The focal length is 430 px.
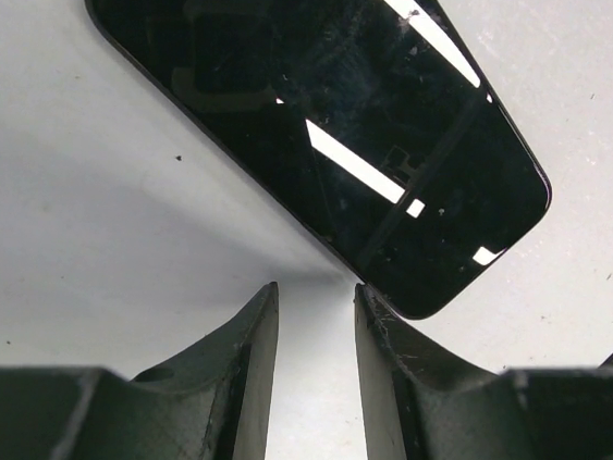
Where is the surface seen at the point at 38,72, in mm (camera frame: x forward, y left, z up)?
(110, 68, 40)

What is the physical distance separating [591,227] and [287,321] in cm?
12.9

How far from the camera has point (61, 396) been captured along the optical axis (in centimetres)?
3.5

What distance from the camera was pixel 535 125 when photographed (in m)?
0.14

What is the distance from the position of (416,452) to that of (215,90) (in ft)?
0.32

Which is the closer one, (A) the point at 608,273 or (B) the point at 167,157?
(B) the point at 167,157

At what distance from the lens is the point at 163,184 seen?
0.13m

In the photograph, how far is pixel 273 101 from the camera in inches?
4.62

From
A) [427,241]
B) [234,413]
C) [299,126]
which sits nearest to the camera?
[234,413]

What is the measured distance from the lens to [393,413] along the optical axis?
7.1cm

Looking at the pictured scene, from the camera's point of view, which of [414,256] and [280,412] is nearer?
[414,256]

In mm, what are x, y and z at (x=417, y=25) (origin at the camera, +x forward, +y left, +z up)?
(117, -31, 56)

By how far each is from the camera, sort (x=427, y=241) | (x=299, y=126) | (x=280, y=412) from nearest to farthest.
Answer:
(x=299, y=126) < (x=427, y=241) < (x=280, y=412)

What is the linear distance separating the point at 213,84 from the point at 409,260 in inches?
3.33

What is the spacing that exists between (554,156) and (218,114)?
0.390 feet

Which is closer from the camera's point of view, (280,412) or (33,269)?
(33,269)

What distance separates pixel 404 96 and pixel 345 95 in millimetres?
18

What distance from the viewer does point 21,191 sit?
12.0 centimetres

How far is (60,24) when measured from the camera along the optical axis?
0.350 ft

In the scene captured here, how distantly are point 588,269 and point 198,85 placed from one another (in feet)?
0.56

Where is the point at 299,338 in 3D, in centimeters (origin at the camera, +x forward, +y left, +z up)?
(16.0, 0.2, -4.1)

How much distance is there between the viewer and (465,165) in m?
0.14

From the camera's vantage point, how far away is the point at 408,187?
136 millimetres
